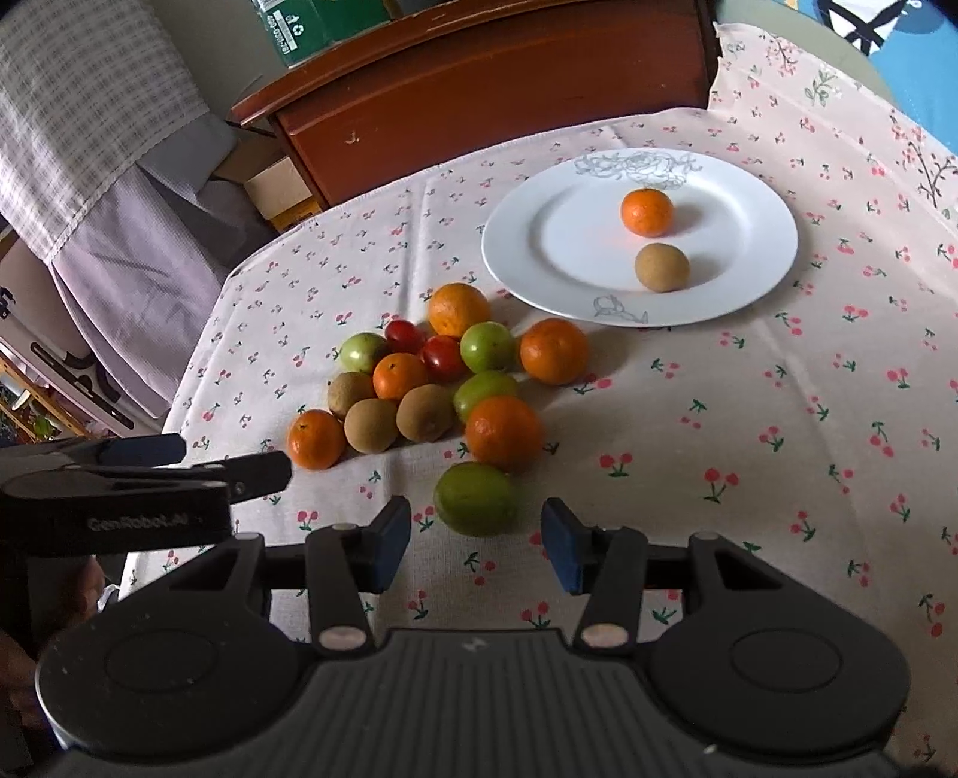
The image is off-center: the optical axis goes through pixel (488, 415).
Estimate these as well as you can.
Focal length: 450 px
Determine the 3D coordinates of the tangerine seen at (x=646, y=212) in the camera frame, defined as x right, y down, z forward, and express them in mm.
(102, -113, 233)

